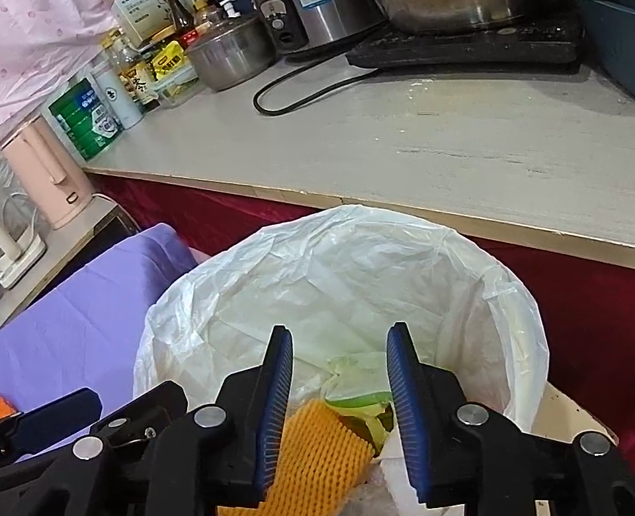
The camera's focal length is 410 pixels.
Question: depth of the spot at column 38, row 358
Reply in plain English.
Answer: 391 mm, roughly.

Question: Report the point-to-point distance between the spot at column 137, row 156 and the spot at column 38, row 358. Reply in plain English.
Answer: Looks like 417 mm.

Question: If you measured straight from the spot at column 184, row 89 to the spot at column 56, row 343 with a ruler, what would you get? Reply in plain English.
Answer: About 642 mm apart.

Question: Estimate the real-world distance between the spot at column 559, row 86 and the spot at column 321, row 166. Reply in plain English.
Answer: 237 mm or so.

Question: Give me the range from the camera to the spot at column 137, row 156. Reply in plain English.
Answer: Maybe 680 mm.

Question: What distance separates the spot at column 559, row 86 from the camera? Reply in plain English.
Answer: That's 305 mm.

